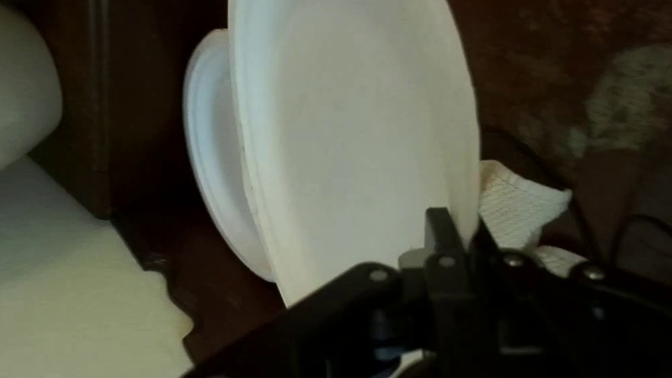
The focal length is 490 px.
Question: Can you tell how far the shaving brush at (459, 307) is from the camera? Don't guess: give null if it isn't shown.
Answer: null

Question: Find the held plate and give the pixel. Don't guess: give null if it isn't shown.
Answer: (365, 105)

